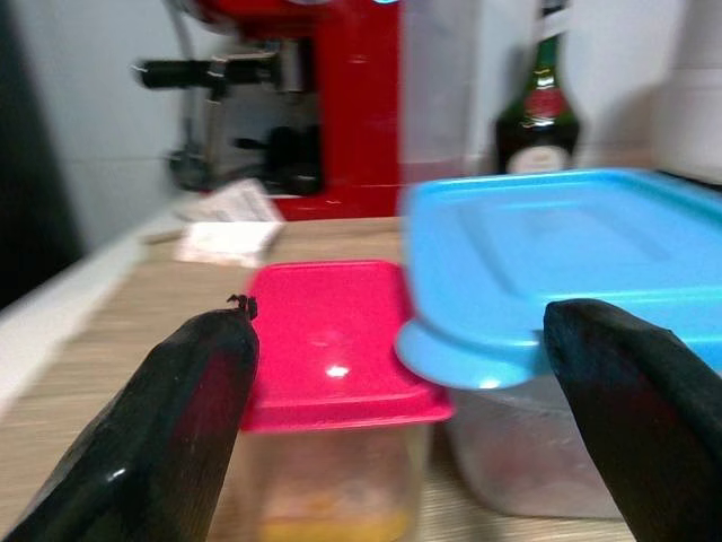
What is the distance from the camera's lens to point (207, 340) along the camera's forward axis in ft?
0.256

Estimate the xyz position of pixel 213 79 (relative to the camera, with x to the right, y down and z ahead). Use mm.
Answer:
(-128, -162, 390)

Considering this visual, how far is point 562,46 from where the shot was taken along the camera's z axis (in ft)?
1.558

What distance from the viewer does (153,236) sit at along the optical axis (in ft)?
1.329

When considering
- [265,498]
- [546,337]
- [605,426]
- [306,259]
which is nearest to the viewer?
[605,426]

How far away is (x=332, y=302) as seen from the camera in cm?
15.8

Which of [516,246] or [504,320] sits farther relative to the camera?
[516,246]

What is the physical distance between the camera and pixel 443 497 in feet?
0.528

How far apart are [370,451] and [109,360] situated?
0.192m

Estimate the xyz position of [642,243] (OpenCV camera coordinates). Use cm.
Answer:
(9.8, -0.9, 16.2)

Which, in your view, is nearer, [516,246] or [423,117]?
[516,246]

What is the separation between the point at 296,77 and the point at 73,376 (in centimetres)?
30.2

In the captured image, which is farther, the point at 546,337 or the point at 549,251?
the point at 549,251

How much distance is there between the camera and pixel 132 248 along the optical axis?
1.303ft

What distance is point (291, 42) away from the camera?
0.387 meters

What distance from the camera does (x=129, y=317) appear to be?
0.957ft

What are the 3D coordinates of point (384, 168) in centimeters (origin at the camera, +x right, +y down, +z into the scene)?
(1.7, -8.8, 40.0)

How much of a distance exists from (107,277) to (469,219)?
0.933 ft

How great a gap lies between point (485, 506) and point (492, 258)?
85 millimetres

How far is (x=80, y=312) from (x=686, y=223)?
340 millimetres

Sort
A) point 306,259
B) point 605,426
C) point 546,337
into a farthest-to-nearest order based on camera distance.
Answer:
point 306,259 > point 546,337 > point 605,426

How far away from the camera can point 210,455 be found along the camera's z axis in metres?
0.074

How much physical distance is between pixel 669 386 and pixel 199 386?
0.223ft
